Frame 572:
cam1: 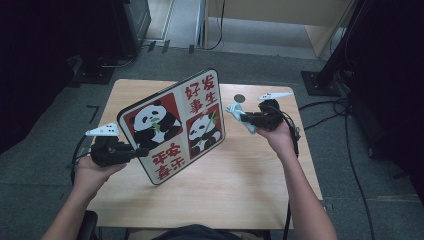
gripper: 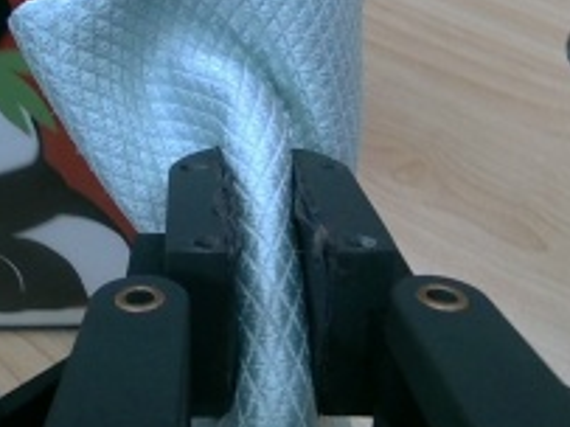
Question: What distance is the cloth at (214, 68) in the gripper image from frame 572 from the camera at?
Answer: The cloth at (214, 68) in the gripper image from frame 572 appears at a camera distance of 9.4 centimeters.

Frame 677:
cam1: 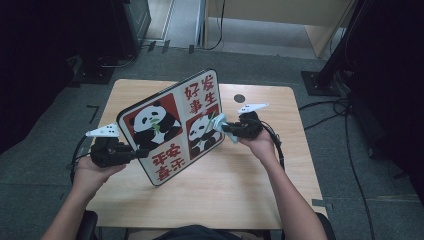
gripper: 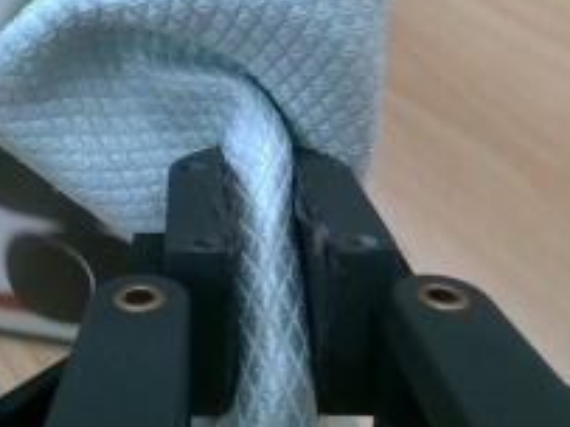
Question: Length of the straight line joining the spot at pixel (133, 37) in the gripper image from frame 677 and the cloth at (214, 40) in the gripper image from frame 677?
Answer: As the crow flies, the spot at pixel (133, 37) in the gripper image from frame 677 to the cloth at (214, 40) in the gripper image from frame 677 is 1.3 centimeters.

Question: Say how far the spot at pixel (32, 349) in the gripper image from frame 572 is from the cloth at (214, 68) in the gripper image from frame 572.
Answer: Measured in 3D, the distance from the spot at pixel (32, 349) in the gripper image from frame 572 to the cloth at (214, 68) in the gripper image from frame 572 is 19.5 centimeters.

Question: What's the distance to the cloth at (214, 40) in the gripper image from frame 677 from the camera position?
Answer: From the look of it, the cloth at (214, 40) in the gripper image from frame 677 is 8.7 centimeters from the camera.

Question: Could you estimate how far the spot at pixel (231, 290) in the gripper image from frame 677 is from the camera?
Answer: The distance between the lens and the spot at pixel (231, 290) in the gripper image from frame 677 is 7.7 centimeters.

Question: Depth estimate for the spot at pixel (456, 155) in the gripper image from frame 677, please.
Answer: Seen from the camera, the spot at pixel (456, 155) in the gripper image from frame 677 lies at a depth of 22.0 centimeters.

